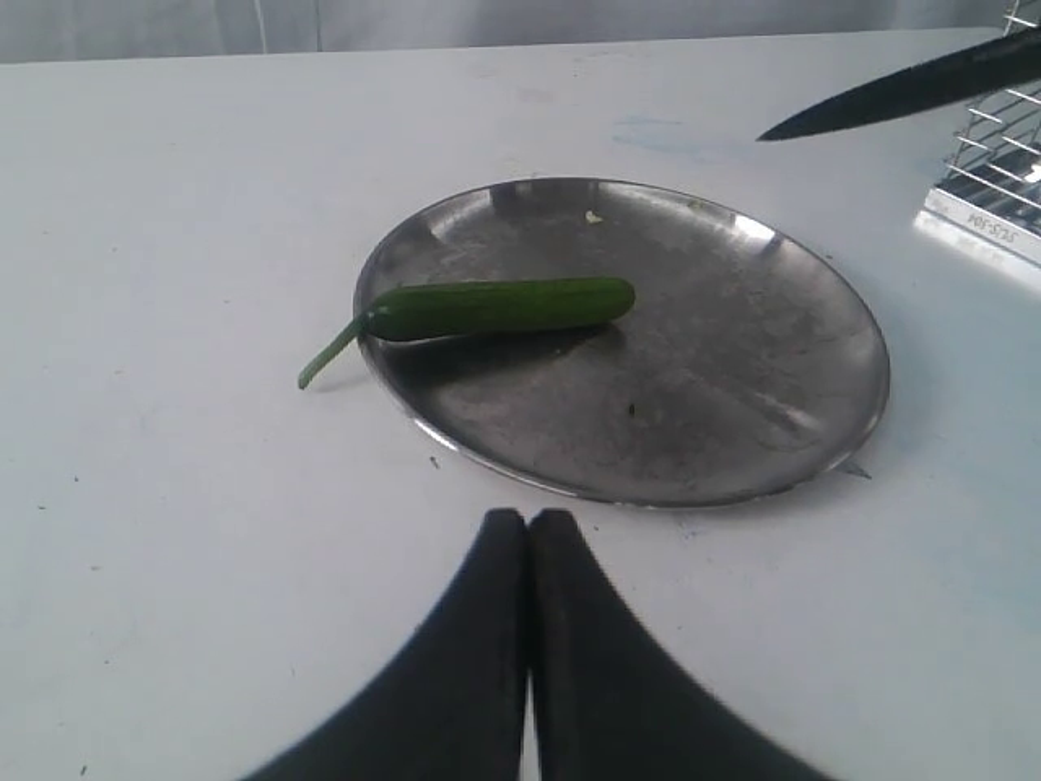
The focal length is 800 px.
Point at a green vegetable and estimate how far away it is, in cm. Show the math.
Location: (417, 313)
Opposite edges: (332, 342), (620, 279)
Size in the image = sqrt((620 - 332)**2 + (342 - 279)**2) = 295 px
Physical size ~ 13.4 cm
Distance = focal length * physical size / size in the image = 800 * 13.4 / 295 = 36.3 cm
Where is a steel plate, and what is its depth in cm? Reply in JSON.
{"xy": [739, 383], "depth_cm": 35.5}
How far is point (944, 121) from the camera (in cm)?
68.3
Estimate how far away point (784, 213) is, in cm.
51.4
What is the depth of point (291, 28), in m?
0.713
